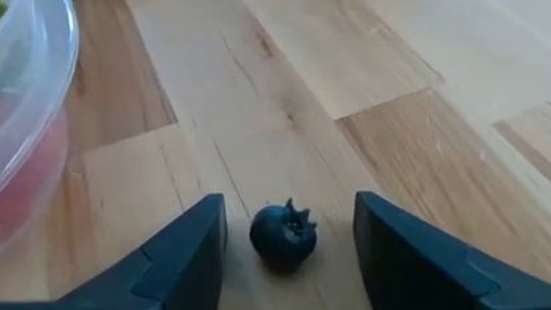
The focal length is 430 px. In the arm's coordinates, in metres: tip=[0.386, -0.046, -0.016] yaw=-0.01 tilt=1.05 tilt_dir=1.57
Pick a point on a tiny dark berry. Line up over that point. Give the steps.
Tiny dark berry: pixel (284, 235)
Going straight down, the gripper lands at: (296, 212)
Offset right in the picture ≈ -0.003 m
Offset up in the picture ≈ -0.008 m
Picture right, in the arm's axes = (cos(yaw), sin(yaw)) = (cos(-0.01), sin(-0.01)) = (1.000, -0.010)
Picture up, in the arm's axes = (-sin(yaw), cos(yaw)) = (0.010, 1.000)
Move = offset right · picture right + offset up · picture up = -0.003 · (1.000, -0.010) + (-0.008) · (0.010, 1.000) = (-0.003, -0.008) m
New position = tip + move = (0.386, -0.046) + (-0.003, -0.008) = (0.383, -0.054) m
Distance to move = √((-0.003)² + (-0.008)²) = 0.009 m
Lined up to begin with (within 0.02 m)? 0.009 < 0.02, so yes
